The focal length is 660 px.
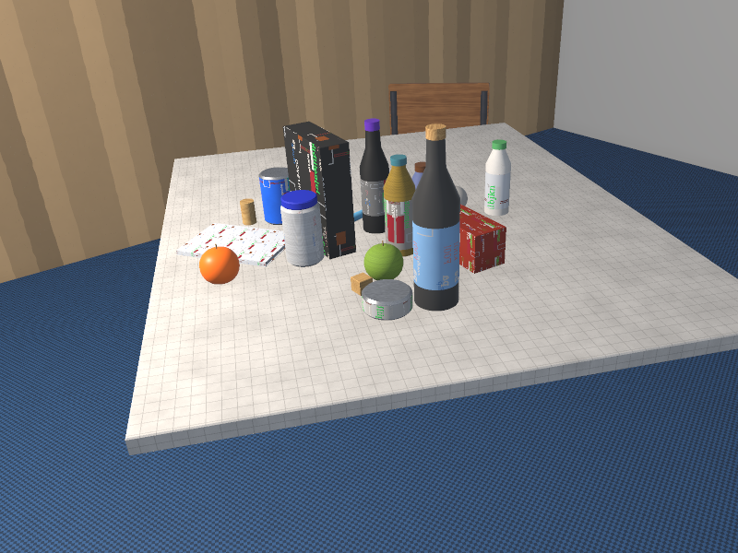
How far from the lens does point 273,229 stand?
1431mm

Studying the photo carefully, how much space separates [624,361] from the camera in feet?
3.206

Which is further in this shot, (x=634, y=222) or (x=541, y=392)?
(x=541, y=392)

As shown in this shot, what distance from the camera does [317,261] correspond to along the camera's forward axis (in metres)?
1.265

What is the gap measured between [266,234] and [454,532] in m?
0.982

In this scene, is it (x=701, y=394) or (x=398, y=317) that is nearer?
(x=398, y=317)

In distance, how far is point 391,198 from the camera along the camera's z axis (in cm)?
122.9

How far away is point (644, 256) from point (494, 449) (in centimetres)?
100.7

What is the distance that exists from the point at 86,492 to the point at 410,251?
53.28 inches

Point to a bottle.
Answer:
(497,180)

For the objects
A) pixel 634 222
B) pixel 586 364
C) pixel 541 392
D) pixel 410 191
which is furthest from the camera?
pixel 541 392

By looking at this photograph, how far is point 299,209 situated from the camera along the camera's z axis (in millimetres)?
1206

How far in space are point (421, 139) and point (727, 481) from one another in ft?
4.331

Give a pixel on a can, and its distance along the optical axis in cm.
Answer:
(273, 193), 140.9 cm

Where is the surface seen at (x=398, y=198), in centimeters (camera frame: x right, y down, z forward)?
(5.6, -14.4, 122.4)

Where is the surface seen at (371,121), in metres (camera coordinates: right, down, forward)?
(0.005, -0.305, 1.295)

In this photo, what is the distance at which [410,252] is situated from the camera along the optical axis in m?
1.283

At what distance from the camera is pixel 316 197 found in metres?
1.227

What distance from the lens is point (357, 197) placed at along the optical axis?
61.71 inches

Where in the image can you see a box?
(325, 178)
